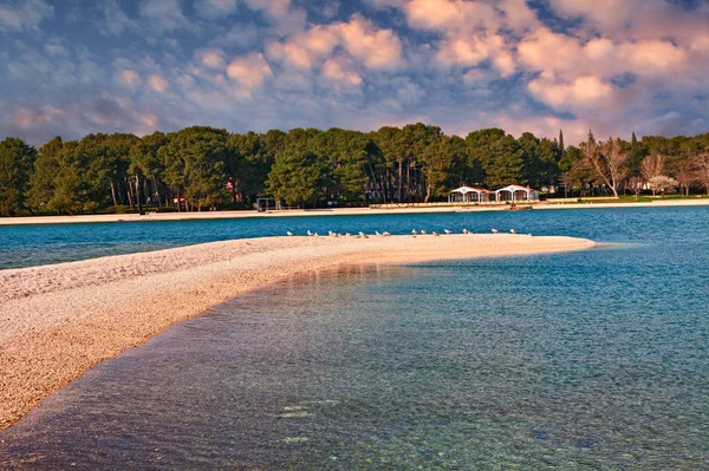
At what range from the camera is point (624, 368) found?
11156mm

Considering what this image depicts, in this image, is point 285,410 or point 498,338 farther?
point 498,338

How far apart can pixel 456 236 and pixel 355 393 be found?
116 feet

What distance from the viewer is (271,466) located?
289 inches

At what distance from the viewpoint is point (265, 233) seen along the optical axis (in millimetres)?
64812

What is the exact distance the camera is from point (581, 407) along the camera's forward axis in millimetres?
9227

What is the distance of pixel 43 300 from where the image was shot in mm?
18266

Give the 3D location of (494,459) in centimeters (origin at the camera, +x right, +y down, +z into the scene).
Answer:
(172, 276, 751)

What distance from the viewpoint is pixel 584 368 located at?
1121 cm

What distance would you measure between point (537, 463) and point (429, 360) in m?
4.63

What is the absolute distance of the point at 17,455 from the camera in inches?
300

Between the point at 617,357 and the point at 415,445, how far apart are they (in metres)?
5.87

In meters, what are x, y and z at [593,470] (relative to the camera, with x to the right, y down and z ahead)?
(2.81, 2.77, 7.20)

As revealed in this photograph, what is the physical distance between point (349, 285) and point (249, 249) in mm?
15860

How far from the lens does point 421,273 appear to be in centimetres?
2641

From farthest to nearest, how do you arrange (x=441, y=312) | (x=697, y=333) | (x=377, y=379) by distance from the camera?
(x=441, y=312)
(x=697, y=333)
(x=377, y=379)

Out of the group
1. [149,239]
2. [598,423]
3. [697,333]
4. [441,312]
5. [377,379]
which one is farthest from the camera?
[149,239]

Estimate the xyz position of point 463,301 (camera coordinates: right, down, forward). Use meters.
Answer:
(3.33, 2.02, 18.64)

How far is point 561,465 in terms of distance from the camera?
7312mm

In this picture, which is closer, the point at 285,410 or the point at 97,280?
the point at 285,410

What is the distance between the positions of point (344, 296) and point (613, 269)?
12520mm

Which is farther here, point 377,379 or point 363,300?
point 363,300

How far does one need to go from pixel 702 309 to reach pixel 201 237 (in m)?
47.6
